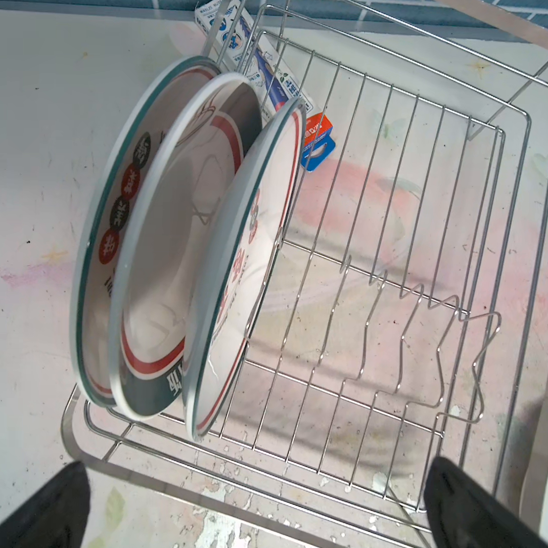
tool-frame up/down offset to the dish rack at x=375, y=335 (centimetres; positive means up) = -12
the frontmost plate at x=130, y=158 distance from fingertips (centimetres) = 11
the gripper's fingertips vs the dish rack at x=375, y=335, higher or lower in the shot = lower
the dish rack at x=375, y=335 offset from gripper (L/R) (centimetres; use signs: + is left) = -12
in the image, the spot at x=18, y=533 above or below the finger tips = below
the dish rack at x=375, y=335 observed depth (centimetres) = 34
